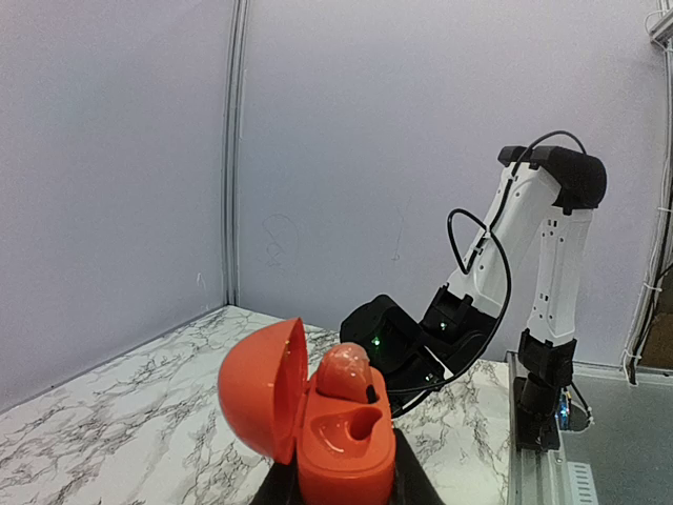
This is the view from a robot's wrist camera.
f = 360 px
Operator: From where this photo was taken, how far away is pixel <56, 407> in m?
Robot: 0.409 m
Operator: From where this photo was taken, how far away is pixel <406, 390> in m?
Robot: 0.359 m
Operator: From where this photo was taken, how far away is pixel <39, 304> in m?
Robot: 0.457 m
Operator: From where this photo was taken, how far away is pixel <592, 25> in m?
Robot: 0.486 m
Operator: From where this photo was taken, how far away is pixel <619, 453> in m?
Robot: 0.365 m
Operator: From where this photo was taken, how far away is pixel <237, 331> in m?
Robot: 0.764 m
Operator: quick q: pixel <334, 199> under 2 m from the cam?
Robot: yes
